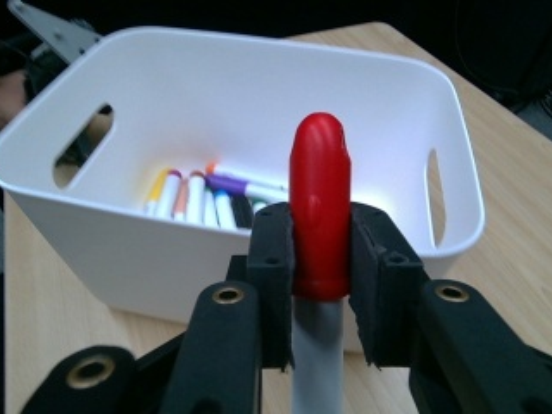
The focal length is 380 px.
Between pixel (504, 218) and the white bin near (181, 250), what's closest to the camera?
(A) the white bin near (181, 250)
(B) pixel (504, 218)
A
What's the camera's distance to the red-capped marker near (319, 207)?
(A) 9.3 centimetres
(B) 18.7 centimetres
A
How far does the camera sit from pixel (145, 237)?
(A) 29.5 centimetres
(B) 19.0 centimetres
B
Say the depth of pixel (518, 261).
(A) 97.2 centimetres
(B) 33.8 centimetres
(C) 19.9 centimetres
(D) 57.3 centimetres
B
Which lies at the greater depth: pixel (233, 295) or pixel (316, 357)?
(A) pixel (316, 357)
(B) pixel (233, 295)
A
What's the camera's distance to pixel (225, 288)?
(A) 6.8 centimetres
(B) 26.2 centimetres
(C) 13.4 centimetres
A
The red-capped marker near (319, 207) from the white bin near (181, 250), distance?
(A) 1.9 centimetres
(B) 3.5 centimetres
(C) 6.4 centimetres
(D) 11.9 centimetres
D
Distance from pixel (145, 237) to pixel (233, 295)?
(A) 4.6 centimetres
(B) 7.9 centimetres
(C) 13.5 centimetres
C
